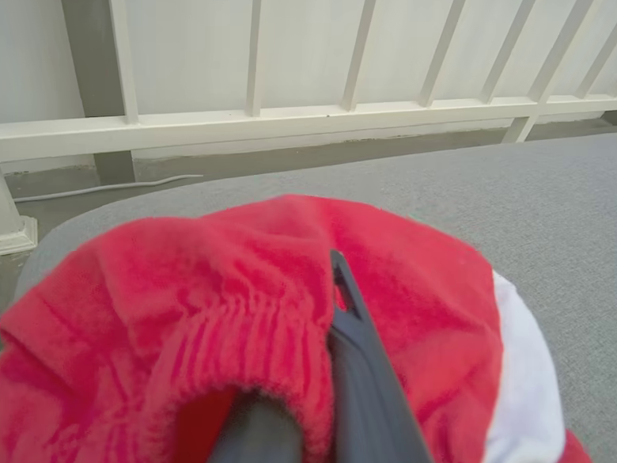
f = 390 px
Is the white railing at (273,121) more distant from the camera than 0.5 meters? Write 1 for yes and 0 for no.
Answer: 1
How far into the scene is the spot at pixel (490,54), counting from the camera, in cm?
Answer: 92.6 centimeters
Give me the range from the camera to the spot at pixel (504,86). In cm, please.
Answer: 101.8 centimeters
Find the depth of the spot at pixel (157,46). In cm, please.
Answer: 72.5 centimeters
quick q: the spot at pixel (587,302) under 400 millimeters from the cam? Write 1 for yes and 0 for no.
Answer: 1
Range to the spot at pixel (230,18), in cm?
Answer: 75.0 centimeters
